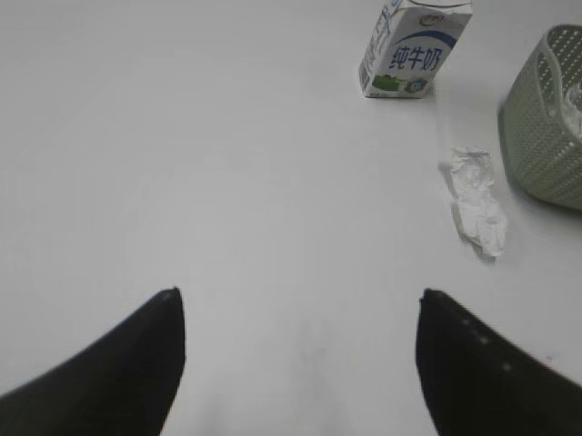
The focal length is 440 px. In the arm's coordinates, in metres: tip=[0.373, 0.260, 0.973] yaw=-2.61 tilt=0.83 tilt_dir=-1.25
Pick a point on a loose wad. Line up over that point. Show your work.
Loose wad: pixel (476, 198)
Spot straight below the gripper: (226, 383)
Error right in the picture ≈ 0.205 m
Error up in the picture ≈ 0.158 m
Picture right, in the arm's axes = (cos(yaw), sin(yaw)) = (cos(-2.61), sin(-2.61)) = (-0.862, -0.507)
Picture up, in the arm's axes = (-sin(yaw), cos(yaw)) = (0.507, -0.862)
Move = error right × picture right + error up × picture up = 0.205 × (-0.862, -0.507) + 0.158 × (0.507, -0.862) = (-0.097, -0.240) m
New position = tip + move = (0.373, 0.260) + (-0.097, -0.240) = (0.276, 0.020) m
Length of the move = √((-0.097)² + (-0.240)²) = 0.259 m
Lined up before moving (within 0.02 m)? 0.259 ≥ 0.02, so no
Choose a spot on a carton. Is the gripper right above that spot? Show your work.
Carton: pixel (414, 51)
Spot straight below the gripper: (226, 383)
Error right in the picture ≈ 0.141 m
Error up in the picture ≈ 0.281 m
Picture right, in the arm's axes = (cos(yaw), sin(yaw)) = (cos(-2.61), sin(-2.61)) = (-0.862, -0.507)
Picture up, in the arm's axes = (-sin(yaw), cos(yaw)) = (0.507, -0.862)
Move = error right × picture right + error up × picture up = 0.141 × (-0.862, -0.507) + 0.281 × (0.507, -0.862) = (0.021, -0.314) m
New position = tip + move = (0.373, 0.260) + (0.021, -0.314) = (0.394, -0.054) m
Length of the move = √(0.021² + (-0.314)²) = 0.315 m
Lined up (within 0.02 m)? 0.315 ≥ 0.02, so no
